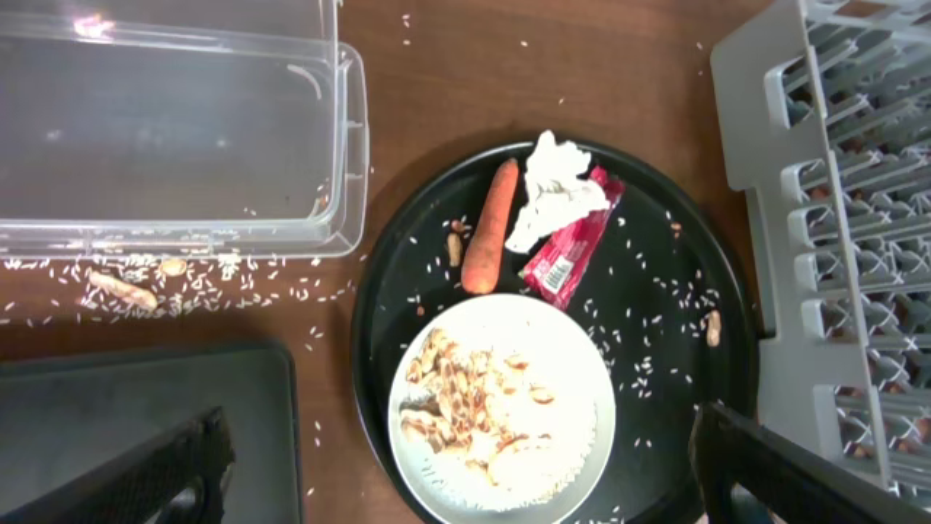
1. What's the spacing between the jaw tips and the round black tray at (645, 492)? Give it in inches. No need to be exact. Say it as you would aloud.
fifteen inches
2. what's the side-to-side gap from the fingers to the white tissue at (563, 197)
Give it in inches. No need to be exact. Say it as you would aloud.
right three inches
3. Side offset from my fingertips to the red wrapper at (554, 271)? Give it in inches. No need to be exact. Say it as you would aloud.
right three inches
